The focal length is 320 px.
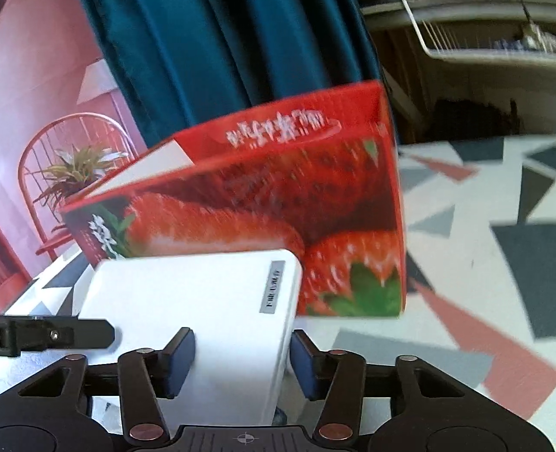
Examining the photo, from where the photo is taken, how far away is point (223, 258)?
0.521 ft

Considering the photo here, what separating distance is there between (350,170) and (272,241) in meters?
0.070

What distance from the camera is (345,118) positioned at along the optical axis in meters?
0.357

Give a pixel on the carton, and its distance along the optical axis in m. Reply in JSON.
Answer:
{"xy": [266, 228], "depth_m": 0.199}

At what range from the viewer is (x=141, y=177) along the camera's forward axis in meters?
0.371

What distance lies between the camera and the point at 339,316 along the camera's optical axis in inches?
8.64

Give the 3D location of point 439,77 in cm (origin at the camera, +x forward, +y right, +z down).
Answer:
(84.2, 51.4, -47.2)

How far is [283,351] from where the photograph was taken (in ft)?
0.410

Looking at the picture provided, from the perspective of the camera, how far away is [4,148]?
0.709 meters

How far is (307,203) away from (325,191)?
0.045ft

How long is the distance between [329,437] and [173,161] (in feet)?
1.400

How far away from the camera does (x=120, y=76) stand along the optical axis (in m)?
0.522

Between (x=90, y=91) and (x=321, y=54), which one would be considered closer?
(x=321, y=54)

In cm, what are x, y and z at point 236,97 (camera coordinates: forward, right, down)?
(55.3, -7.0, -23.6)

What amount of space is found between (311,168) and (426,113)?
89.1cm

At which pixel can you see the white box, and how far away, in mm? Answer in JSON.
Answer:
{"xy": [192, 306], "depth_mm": 149}

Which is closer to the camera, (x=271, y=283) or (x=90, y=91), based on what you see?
(x=271, y=283)

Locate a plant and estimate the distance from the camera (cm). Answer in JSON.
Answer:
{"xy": [76, 163], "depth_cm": 87.3}

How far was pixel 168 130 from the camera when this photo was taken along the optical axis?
618 mm
